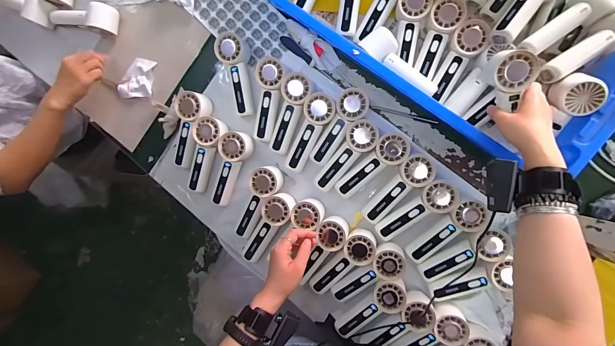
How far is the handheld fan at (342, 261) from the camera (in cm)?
57.5
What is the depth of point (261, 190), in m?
0.573
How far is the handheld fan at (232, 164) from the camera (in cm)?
60.1
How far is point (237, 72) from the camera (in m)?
0.564
